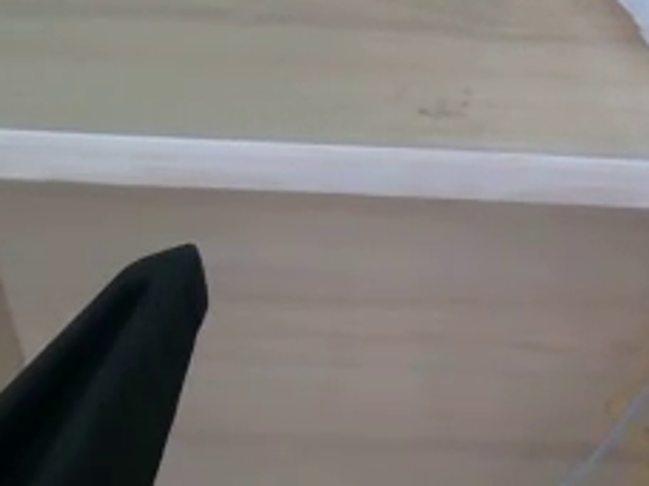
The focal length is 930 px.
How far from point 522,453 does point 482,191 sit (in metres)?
0.78

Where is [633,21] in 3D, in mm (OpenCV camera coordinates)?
(141, -102, 416)

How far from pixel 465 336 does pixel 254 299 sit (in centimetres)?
21.6

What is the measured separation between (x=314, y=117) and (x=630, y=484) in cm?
83.1

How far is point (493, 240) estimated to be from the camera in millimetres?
882

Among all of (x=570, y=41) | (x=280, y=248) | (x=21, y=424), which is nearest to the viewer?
(x=21, y=424)

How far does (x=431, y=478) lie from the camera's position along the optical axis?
107.3 cm

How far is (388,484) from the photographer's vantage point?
3.562 feet

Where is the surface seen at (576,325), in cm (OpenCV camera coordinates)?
(25.7, 8.5, 92.0)

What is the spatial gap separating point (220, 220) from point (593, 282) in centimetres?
36.4

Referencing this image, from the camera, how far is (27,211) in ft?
3.01

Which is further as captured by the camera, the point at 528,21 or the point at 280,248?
the point at 280,248

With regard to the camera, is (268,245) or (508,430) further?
(508,430)

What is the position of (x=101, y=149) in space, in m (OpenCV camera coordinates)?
(-0.071, -0.030, 0.326)

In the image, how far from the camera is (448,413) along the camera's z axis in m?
1.01

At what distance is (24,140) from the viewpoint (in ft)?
1.08

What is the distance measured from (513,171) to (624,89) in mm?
78

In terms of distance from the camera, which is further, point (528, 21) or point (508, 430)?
point (508, 430)

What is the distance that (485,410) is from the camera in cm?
100.1

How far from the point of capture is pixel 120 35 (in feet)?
1.31

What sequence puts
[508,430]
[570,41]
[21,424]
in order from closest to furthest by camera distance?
[21,424] → [570,41] → [508,430]

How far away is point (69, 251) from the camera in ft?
3.08

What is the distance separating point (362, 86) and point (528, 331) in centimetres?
62.7
